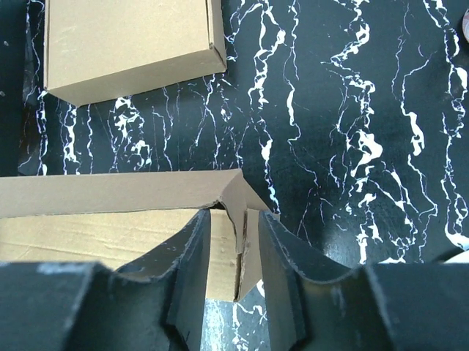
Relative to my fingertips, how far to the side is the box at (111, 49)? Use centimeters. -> 17.0 cm left
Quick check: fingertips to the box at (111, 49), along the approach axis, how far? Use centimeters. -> 30.7 cm
